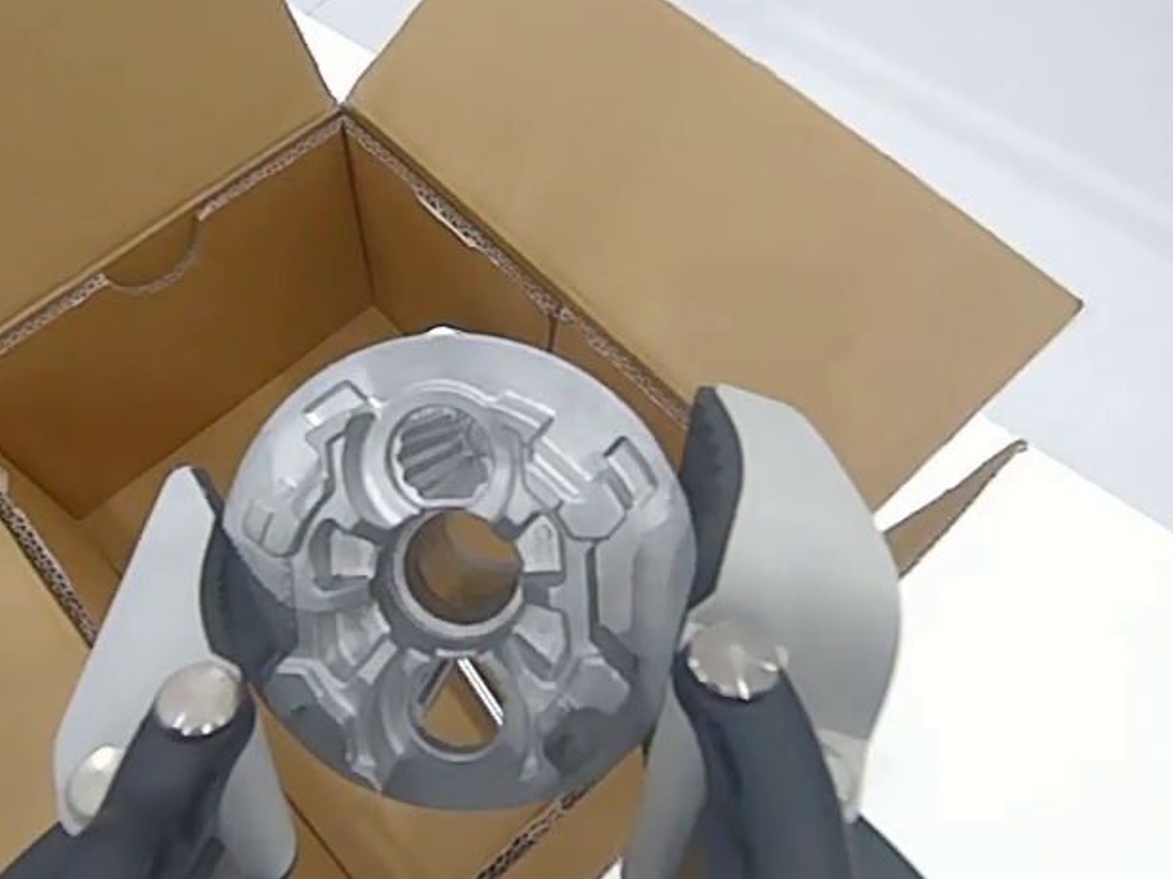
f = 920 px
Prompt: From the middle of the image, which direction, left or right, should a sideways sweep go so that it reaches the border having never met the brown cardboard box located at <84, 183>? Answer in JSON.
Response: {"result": "right"}

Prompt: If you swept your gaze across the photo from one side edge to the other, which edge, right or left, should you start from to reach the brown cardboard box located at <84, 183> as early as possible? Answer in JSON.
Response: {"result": "left"}

